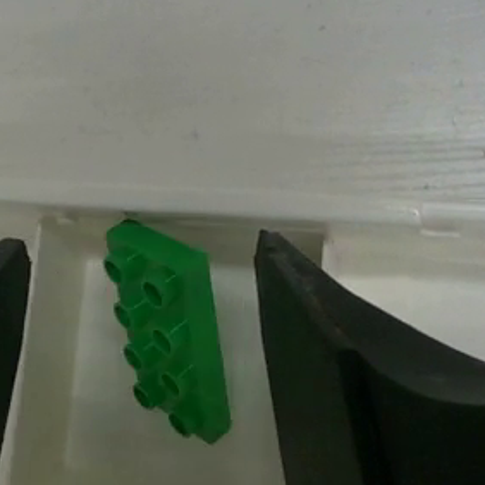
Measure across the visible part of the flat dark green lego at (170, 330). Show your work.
Actual size ≈ 2.8 cm
Endpoints: (127, 336), (217, 324)
Size in pixels = √((217 − 127)² + (336 − 324)²) = 91 px
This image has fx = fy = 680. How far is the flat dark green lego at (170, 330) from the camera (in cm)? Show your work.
Depth = focal length × actual size ÷ size in pixels = 680 × 2.8 ÷ 91 = 20.9 cm
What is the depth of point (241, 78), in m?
0.243
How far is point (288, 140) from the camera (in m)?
0.233
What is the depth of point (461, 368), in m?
0.076
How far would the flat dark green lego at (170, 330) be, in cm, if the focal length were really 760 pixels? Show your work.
Depth = focal length × actual size ÷ size in pixels = 760 × 2.8 ÷ 91 = 23.4 cm
